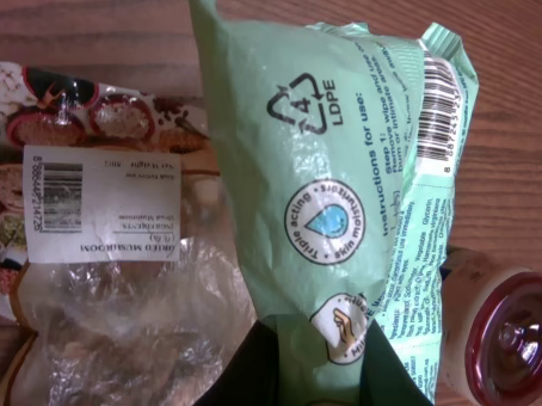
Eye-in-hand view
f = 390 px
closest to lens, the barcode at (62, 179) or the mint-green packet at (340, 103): The mint-green packet.
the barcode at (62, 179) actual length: 0.9 inches.
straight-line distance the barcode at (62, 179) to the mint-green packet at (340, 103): 4.6 inches.
